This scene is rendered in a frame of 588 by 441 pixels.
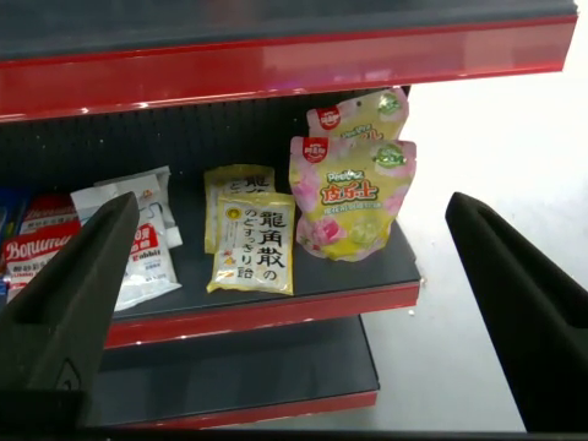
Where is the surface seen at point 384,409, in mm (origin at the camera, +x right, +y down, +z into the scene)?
(211, 447, 971)

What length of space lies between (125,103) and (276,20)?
4.84 inches

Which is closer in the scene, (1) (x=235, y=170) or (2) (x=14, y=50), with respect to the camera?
(2) (x=14, y=50)

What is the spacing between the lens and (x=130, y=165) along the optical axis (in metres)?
0.732

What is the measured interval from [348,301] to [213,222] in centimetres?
25.6

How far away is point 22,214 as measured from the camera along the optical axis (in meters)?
0.675

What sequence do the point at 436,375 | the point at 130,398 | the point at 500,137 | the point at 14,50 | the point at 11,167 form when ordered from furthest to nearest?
the point at 500,137 > the point at 436,375 > the point at 130,398 > the point at 11,167 > the point at 14,50

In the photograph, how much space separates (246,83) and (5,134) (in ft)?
1.839

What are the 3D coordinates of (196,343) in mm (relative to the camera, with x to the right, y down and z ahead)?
(-235, 299, 960)

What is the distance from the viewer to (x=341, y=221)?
2.001ft

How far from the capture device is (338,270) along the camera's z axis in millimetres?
652

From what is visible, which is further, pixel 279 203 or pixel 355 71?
pixel 279 203

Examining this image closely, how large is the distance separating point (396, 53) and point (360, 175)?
274 millimetres

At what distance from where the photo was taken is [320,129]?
22.80 inches

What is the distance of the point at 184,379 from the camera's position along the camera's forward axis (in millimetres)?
912

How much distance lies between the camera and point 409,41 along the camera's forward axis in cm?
30.1

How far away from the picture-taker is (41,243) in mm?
601

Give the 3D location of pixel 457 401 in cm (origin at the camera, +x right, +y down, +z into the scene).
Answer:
(38.6, 43.0, 99.1)

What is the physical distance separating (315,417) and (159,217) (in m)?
0.620

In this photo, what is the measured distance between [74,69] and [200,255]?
1.399 ft

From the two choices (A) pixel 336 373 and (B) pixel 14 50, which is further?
(A) pixel 336 373

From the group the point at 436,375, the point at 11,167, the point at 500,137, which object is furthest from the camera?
the point at 500,137

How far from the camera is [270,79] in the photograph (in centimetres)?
28.8
